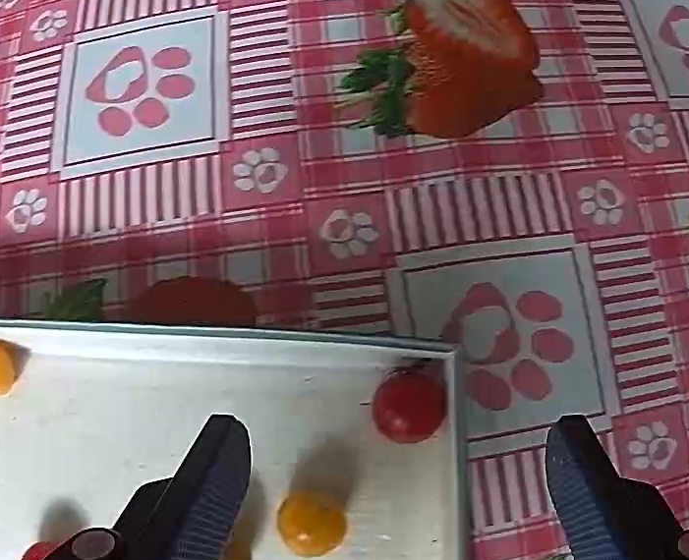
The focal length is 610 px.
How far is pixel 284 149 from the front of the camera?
0.729 feet

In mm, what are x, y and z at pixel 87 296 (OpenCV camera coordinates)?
(-95, 6, 211)

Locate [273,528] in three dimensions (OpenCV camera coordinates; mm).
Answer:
(-24, 82, 188)

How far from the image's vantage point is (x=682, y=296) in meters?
0.205

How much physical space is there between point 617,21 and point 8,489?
31.7cm

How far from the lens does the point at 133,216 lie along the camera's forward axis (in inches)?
8.58

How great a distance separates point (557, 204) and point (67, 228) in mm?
187

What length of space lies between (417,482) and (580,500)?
111 mm

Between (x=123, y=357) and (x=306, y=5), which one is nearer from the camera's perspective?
(x=123, y=357)

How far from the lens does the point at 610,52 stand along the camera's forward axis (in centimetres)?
23.1

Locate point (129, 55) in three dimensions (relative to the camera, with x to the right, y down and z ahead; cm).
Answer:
(-9.4, -9.5, 23.6)

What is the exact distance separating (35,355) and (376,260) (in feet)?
0.430

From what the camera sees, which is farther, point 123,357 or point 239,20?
point 239,20

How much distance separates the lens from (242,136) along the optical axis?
0.224 metres

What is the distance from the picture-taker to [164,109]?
0.229 metres

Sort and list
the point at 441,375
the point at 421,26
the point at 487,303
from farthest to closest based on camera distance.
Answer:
1. the point at 421,26
2. the point at 487,303
3. the point at 441,375

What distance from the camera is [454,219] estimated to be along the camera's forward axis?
213mm

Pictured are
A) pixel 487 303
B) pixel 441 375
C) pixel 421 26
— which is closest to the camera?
pixel 441 375

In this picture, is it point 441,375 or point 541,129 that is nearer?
point 441,375

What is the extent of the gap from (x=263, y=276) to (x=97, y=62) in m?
0.124

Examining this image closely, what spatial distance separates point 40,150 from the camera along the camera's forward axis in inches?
8.91

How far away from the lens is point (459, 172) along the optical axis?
216 mm

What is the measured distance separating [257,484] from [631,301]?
0.148 m
